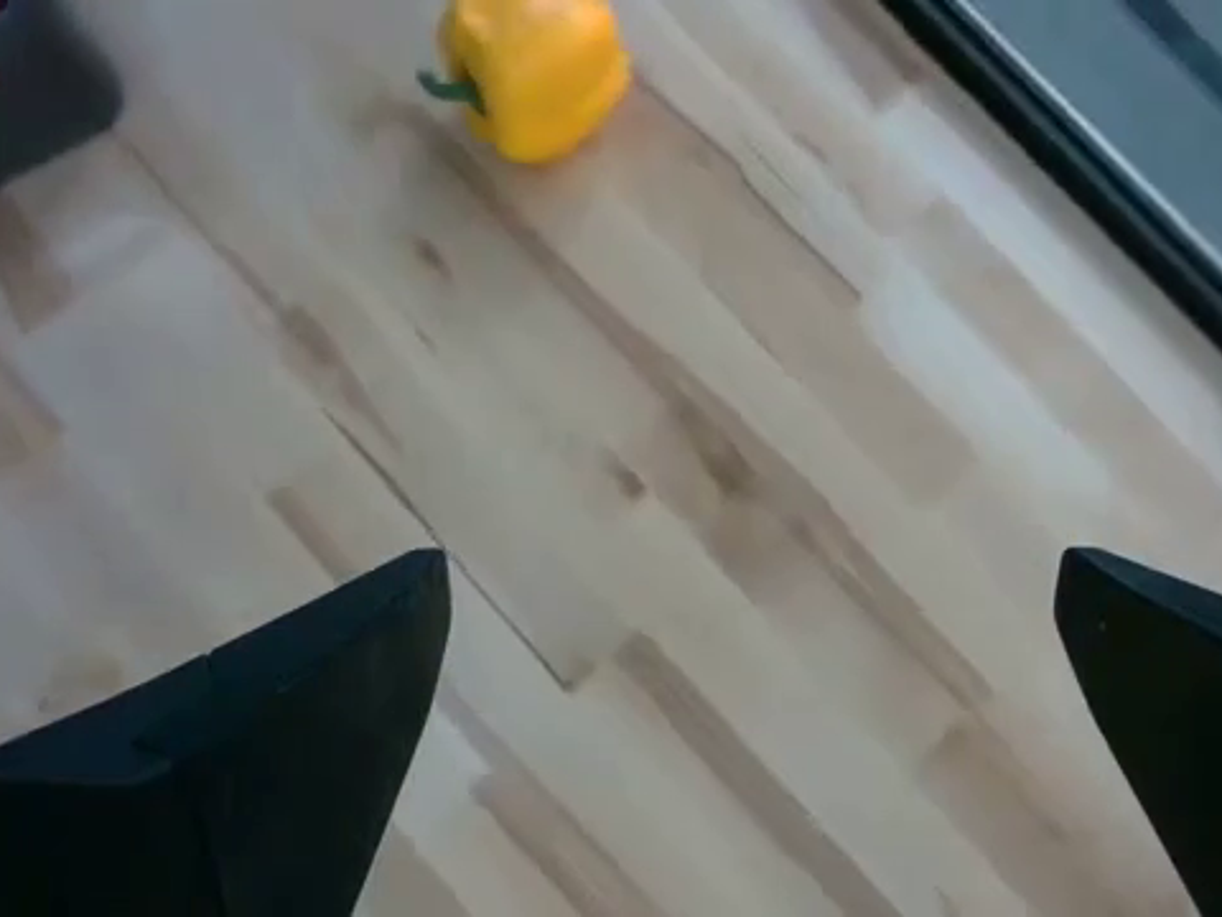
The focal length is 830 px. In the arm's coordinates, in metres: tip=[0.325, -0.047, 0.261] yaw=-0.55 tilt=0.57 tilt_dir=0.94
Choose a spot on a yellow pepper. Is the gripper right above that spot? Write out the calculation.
Yellow pepper: at (538, 72)
Spot straight below the gripper: (690, 626)
Error right in the picture ≈ -0.070 m
Error up in the picture ≈ 0.231 m
Picture right, in the arm's axes = (cos(yaw), sin(yaw)) = (cos(-0.55), sin(-0.55)) = (0.853, -0.523)
Picture up, in the arm's axes = (-sin(yaw), cos(yaw)) = (0.523, 0.853)
Move = error right × picture right + error up × picture up = -0.070 × (0.853, -0.523) + 0.231 × (0.523, 0.853) = (0.061, 0.234) m
Goal = tip + move = (0.325, -0.047) + (0.061, 0.234) = (0.386, 0.187) m
Length of the move = √(0.061² + 0.234²) = 0.242 m
Lined up (within 0.02 m)? 0.242 ≥ 0.02, so no
